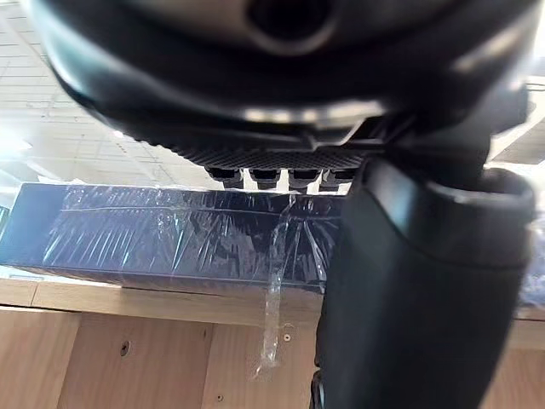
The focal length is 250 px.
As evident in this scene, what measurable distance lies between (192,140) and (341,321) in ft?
0.183

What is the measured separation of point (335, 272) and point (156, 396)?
1.005 ft

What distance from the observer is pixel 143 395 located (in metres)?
0.246

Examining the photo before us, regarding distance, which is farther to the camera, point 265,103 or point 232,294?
point 232,294

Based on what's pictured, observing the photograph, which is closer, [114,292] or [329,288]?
[329,288]

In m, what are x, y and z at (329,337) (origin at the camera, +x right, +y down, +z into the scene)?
(0.012, 0.030, 0.064)

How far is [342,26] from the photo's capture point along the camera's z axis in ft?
0.124

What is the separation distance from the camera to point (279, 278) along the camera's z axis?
0.101 metres

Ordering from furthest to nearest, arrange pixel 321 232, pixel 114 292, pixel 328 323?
pixel 114 292 → pixel 321 232 → pixel 328 323

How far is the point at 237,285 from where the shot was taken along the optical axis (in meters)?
0.106

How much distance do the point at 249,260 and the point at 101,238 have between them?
0.233 ft

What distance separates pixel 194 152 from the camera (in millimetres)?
68

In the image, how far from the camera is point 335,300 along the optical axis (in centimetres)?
6.3

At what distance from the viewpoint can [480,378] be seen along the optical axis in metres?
0.046

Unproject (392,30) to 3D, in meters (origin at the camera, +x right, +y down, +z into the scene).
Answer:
(0.016, -0.028, 0.038)

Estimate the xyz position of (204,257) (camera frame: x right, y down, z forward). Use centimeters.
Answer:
(-3.3, 1.7, 10.7)

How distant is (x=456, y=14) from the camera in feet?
0.115

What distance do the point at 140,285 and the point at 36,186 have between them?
74mm

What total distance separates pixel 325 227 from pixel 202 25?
0.083m

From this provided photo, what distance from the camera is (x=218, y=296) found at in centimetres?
14.8

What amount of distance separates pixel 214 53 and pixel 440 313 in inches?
2.35

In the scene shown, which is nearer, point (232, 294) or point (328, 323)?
point (328, 323)

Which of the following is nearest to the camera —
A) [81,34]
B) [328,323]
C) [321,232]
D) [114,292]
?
[81,34]
